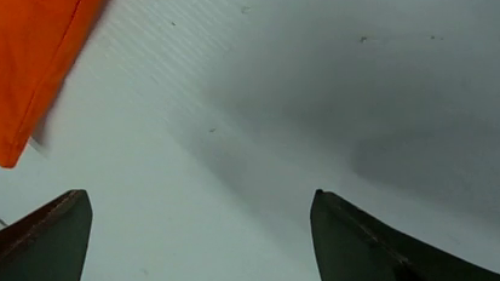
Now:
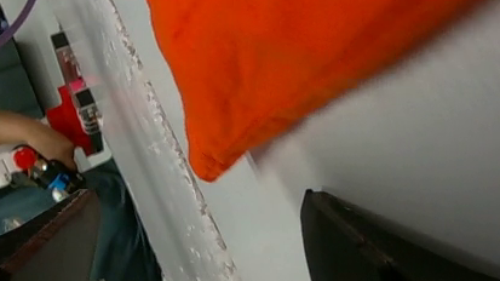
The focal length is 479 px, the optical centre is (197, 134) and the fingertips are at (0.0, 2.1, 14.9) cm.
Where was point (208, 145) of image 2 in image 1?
[3, 131]
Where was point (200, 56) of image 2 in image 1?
out of view
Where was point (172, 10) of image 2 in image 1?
out of view
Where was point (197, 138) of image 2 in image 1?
out of view
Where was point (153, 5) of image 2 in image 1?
out of view
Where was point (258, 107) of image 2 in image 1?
[32, 81]
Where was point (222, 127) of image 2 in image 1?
[10, 110]
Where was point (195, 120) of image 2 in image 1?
out of view
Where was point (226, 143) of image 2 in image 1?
[16, 123]
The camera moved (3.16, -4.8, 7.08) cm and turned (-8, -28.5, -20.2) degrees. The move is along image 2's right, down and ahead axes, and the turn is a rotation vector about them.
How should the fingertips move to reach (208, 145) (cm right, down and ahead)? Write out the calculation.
Same point in image 1: (3, 131)
Lens distortion: small
Without the rotation = (3, 131) rotated by (8, 28.5, 20.2) degrees = (270, 43)
Disparity in y = 43 - 145 = -102 px
Pixels from centre = 43 - 134 = -91 px
Depth = (focal length * move down - pixels from centre * move ahead) / disparity = (479 * (-4.8) - (-91) * 7.08) / (-102) = (-2299.2 - (-644.28)) / (-102) = -1654.92 / (-102) = 16.2 cm
Right of the camera = (x - centre x) * depth / focal length = (208 - 197) * 16.2 / 479 = 0.4 cm
Down from the camera = (y - centre y) * depth / focal length = (145 - 134) * 16.2 / 479 = 0.4 cm
Offset = (right, down, depth) - fingertips = (0.4, 0.4, 16.2) - (0.0, 2.1, 14.9) = (0.4, -1.7, 1.3) cm
Between the fingers? no
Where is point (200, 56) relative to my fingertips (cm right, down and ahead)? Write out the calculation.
Same point in image 1: out of view, so can't triangulate
Depth by eye ≈ 14.6 cm
Right of the camera = (x - centre x) * depth / focal length = (200 - 197) * 14.6 / 479 = 0.1 cm
Down from the camera = (y - centre y) * depth / focal length = (56 - 134) * 14.6 / 479 = -2.4 cm
Offset = (right, down, depth) - fingertips = (0.1, -2.4, 14.6) - (0.0, 2.1, 14.9) = (0.1, -4.5, -0.3) cm
Between the fingers? no
